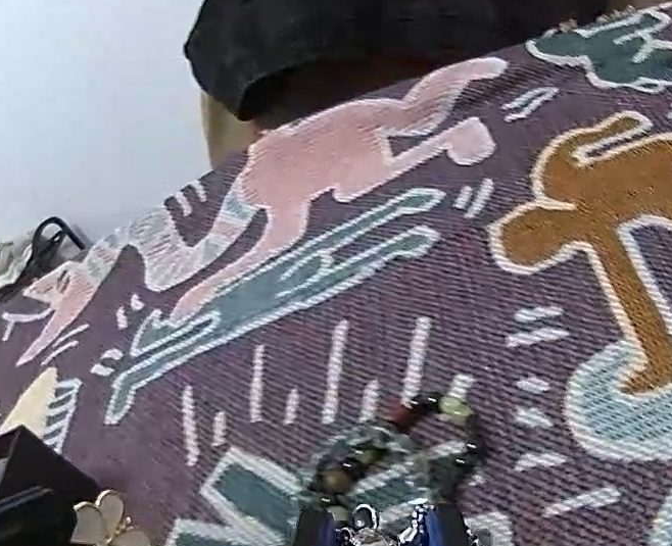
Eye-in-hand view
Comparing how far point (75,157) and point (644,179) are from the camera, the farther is point (75,157).
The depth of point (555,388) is 8.8in.
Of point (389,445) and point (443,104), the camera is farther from point (443,104).
